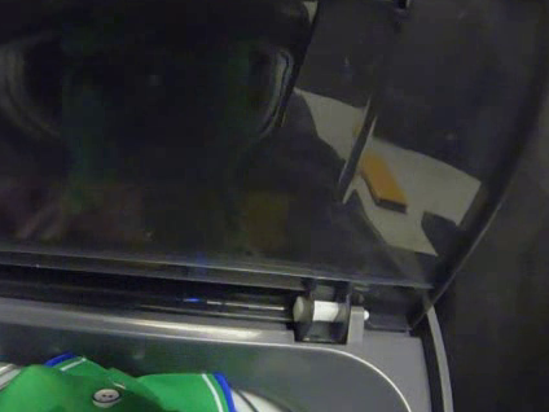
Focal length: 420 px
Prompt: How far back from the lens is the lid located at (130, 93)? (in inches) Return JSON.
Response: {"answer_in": 6.0}

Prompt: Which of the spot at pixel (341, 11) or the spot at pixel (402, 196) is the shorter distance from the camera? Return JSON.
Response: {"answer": "spot at pixel (341, 11)"}

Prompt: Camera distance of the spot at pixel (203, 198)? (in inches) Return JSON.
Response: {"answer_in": 7.5}

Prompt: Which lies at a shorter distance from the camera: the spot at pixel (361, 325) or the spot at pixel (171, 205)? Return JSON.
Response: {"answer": "spot at pixel (171, 205)"}

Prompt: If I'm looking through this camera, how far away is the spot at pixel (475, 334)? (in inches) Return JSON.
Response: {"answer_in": 9.9}

